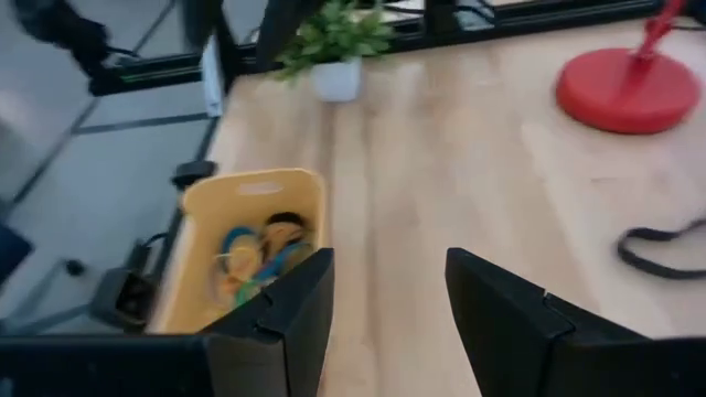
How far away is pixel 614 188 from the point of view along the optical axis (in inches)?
14.45

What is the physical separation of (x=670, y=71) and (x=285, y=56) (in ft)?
1.538

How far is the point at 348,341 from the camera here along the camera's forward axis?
1.034 feet

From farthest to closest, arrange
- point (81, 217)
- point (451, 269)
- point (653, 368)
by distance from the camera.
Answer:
point (81, 217)
point (451, 269)
point (653, 368)

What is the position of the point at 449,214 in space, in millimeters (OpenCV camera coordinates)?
(100, 15, 379)

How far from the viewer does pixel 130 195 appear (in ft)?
5.362

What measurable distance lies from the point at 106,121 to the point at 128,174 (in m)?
0.569

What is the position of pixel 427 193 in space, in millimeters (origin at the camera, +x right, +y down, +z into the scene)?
(81, -7, 401)

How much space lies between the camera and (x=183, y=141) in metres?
1.820

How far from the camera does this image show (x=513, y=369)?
70 mm

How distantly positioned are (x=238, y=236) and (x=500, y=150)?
1.040 ft

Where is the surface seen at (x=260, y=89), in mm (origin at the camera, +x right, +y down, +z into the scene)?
(-153, -180, 582)

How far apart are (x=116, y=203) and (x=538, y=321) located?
1.920m

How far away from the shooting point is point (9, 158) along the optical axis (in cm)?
198.0

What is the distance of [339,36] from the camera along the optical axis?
1.385ft

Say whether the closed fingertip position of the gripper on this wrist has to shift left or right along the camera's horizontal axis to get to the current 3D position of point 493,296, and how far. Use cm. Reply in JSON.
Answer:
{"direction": "right", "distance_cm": 1.9}

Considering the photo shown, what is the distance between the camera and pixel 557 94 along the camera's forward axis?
1.498 feet

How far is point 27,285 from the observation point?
1.406m

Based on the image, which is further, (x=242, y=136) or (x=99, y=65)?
(x=99, y=65)

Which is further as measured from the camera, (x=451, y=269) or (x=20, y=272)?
(x=20, y=272)

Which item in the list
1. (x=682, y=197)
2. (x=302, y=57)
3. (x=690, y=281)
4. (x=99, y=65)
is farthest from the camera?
(x=99, y=65)

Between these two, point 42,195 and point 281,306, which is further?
point 42,195

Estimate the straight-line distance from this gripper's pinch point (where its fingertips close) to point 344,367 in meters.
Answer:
0.230

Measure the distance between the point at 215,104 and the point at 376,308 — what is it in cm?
41.1

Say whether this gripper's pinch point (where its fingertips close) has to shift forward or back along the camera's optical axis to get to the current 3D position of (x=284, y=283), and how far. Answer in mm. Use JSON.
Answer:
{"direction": "back", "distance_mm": 30}

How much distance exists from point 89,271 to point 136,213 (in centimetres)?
29.0

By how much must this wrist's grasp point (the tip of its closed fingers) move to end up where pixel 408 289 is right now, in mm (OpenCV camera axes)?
(40, 65, 226)
